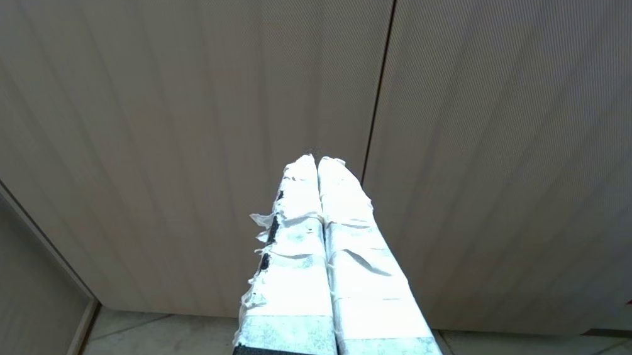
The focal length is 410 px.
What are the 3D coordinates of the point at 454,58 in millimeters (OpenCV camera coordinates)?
(109, -94, 338)

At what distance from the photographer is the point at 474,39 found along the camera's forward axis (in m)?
0.327

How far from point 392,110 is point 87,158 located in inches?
12.72

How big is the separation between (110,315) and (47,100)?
535 mm

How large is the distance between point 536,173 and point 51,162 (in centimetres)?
51.8

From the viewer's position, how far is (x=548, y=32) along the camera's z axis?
323mm

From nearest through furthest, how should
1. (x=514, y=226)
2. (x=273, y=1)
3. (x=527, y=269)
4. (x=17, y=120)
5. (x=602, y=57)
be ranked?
(x=273, y=1)
(x=602, y=57)
(x=17, y=120)
(x=514, y=226)
(x=527, y=269)

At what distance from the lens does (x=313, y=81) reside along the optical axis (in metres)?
0.356

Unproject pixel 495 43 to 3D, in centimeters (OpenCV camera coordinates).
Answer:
(13.6, -10.2, 32.9)

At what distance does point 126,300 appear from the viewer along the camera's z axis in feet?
2.266

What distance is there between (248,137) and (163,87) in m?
0.091

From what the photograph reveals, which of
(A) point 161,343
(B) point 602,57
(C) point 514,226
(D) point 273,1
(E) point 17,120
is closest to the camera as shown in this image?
(D) point 273,1

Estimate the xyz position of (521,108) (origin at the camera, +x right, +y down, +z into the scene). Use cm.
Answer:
(17.7, -5.9, 37.4)

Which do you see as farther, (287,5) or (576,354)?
(576,354)

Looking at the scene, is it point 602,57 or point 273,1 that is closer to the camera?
point 273,1

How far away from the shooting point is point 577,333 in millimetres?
728

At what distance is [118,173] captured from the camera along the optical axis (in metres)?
0.445

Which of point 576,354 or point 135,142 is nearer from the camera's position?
point 135,142

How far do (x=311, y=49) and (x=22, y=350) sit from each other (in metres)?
0.610

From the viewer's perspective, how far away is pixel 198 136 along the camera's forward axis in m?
0.403

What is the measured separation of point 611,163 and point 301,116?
306mm

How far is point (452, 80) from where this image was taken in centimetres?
35.3

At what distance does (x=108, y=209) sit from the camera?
0.496 m
